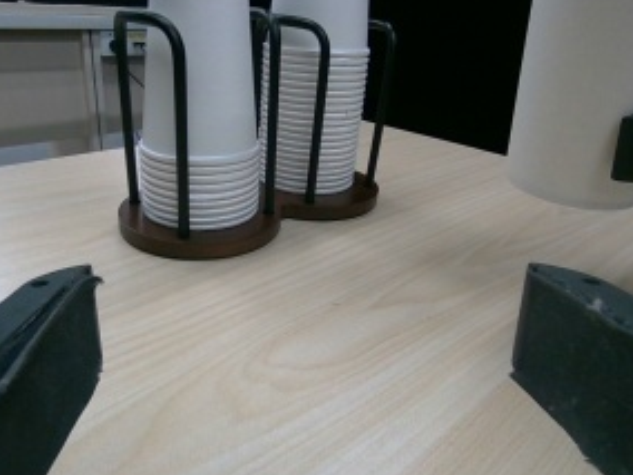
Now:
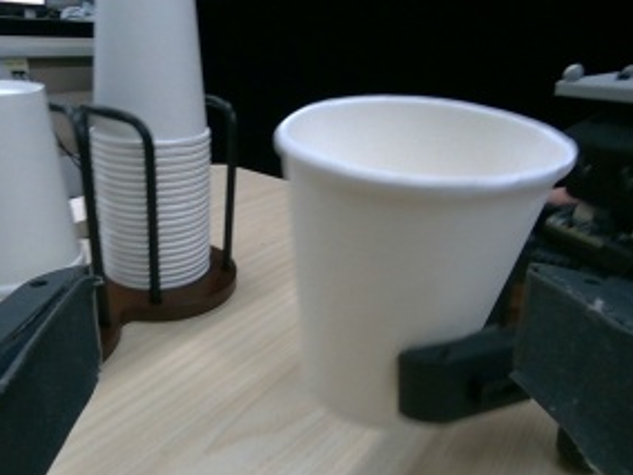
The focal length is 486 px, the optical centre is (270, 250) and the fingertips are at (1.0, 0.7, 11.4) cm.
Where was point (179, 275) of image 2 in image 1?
[330, 182]
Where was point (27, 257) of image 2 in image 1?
[225, 136]
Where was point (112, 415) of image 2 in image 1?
[285, 278]
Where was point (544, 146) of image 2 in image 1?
out of view
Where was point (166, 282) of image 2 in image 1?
[319, 187]
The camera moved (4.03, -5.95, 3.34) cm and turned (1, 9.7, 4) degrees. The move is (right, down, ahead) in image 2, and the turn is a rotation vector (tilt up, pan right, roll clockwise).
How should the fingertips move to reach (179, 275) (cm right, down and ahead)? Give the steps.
Match in image 1: (330, 182)
Lens distortion: small
With the camera's turn undone = (330, 182) rotated by (-1, -9.7, -4) degrees = (243, 190)
Parallax in y = 190 - 275 = -85 px
Pixels from centre = 190 - 250 = -60 px
Depth = (focal length * move down - pixels from centre * move ahead) / parallax = (486 * (-5.95) - (-60) * 3.34) / (-85) = (-2891.7 - (-200.4)) / (-85) = -2691.3 / (-85) = 31.7 cm
Right of the camera = (x - centre x) * depth / focal length = (179 - 270) * 31.7 / 486 = -5.9 cm
Down from the camera = (y - centre y) * depth / focal length = (275 - 250) * 31.7 / 486 = 1.6 cm
Offset = (right, down, depth) - fingertips = (-5.9, 1.6, 31.7) - (1.0, 0.7, 11.4) = (-6.9, 0.9, 20.3) cm
If I closed now, would that point be between the fingertips? no
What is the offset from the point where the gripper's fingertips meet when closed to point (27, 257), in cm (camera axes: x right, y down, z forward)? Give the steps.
Match in image 1: (225, 136)
Lens distortion: small
With the camera's turn undone = (225, 136) rotated by (-1, -9.7, -4) degrees = (132, 148)
Parallax in y = 148 - 257 = -109 px
Pixels from centre = 148 - 250 = -102 px
Depth = (focal length * move down - pixels from centre * move ahead) / parallax = (486 * (-5.95) - (-102) * 3.34) / (-109) = (-2891.7 - (-340.68)) / (-109) = -2551.02 / (-109) = 23.4 cm
Right of the camera = (x - centre x) * depth / focal length = (27 - 270) * 23.4 / 486 = -11.7 cm
Down from the camera = (y - centre y) * depth / focal length = (257 - 250) * 23.4 / 486 = 0.3 cm
Offset = (right, down, depth) - fingertips = (-11.7, 0.3, 23.4) - (1.0, 0.7, 11.4) = (-12.7, -0.4, 12.0) cm
If I closed now, would that point be between the fingertips? no
